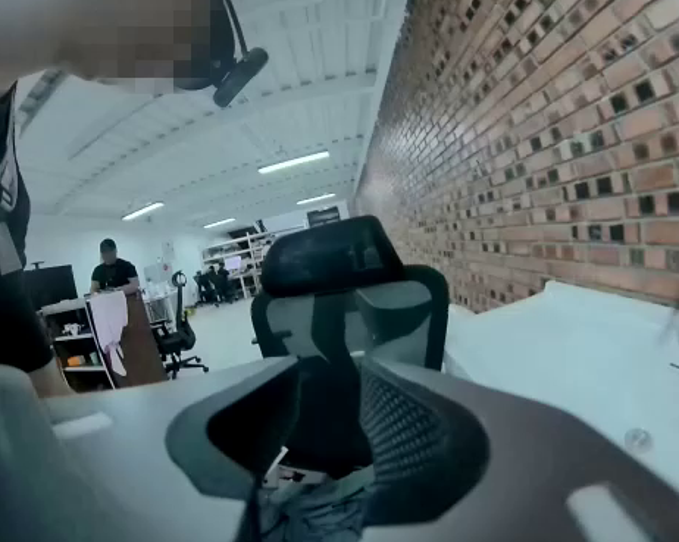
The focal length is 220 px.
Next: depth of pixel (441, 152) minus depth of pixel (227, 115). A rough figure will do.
around -81 cm

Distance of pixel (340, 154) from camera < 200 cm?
no

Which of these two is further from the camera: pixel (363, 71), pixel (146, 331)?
pixel (363, 71)

